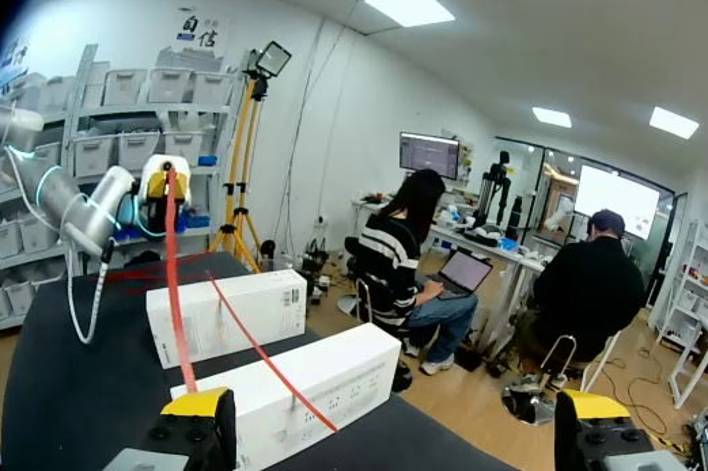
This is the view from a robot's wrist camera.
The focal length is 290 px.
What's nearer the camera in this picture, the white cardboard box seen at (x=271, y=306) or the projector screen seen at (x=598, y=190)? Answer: white cardboard box
